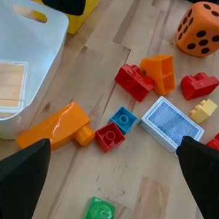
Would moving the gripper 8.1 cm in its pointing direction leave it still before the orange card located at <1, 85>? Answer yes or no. Yes
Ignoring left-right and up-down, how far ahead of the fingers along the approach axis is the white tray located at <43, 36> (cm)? 25.4 cm in the pointing direction.
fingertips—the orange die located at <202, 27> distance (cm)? I'd put it at 37.5 cm.
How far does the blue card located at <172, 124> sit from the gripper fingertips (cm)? Something like 23.4 cm.
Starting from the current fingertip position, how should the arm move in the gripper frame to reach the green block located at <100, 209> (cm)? Approximately 0.7 cm to the left, 12.4 cm down and 7.3 cm forward.
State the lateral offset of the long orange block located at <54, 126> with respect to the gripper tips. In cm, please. Just about 6.7 cm to the left.
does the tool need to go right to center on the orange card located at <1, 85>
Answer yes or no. No
